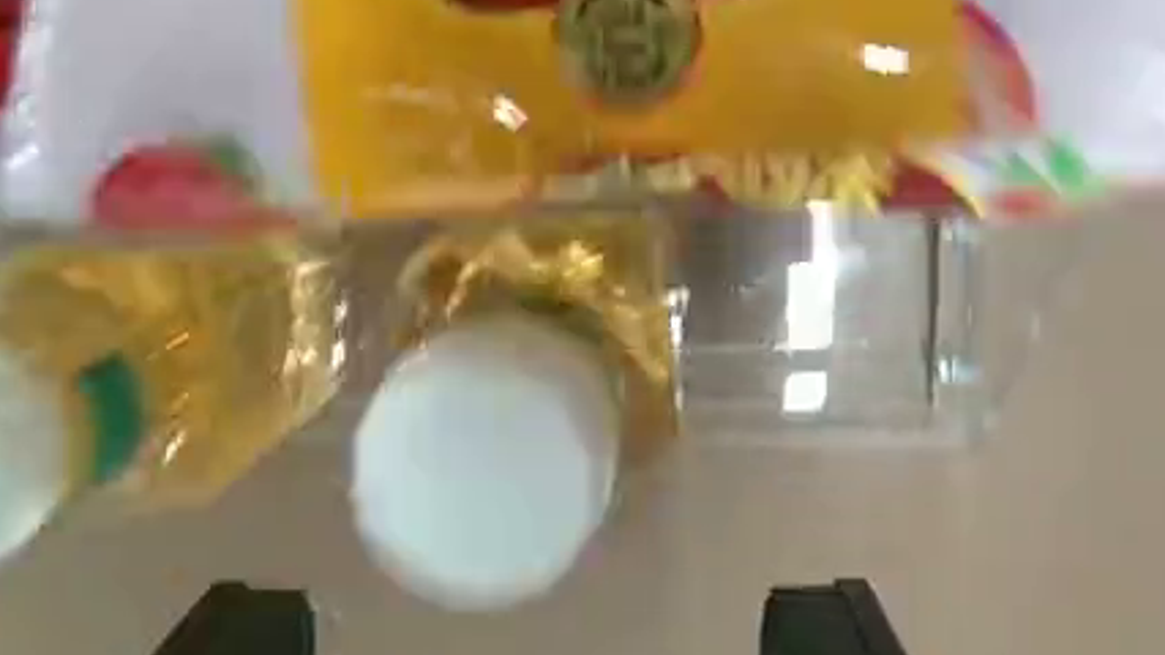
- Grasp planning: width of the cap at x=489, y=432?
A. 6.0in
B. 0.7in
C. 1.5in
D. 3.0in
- C
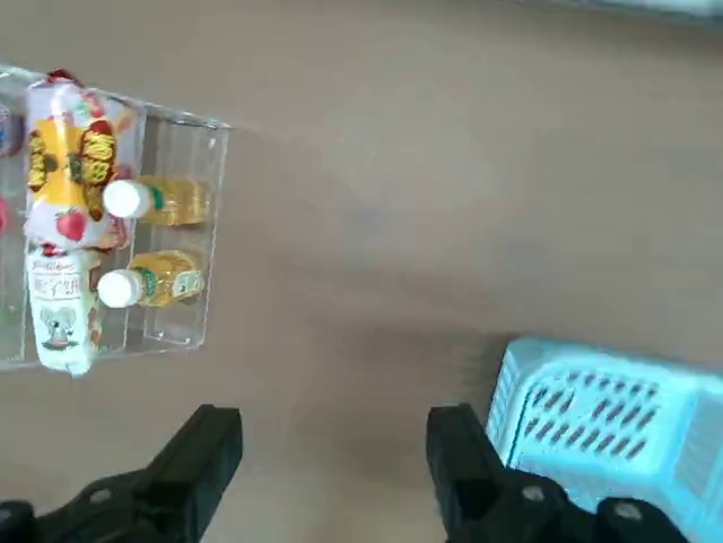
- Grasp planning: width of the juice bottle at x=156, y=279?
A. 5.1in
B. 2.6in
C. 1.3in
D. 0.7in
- B
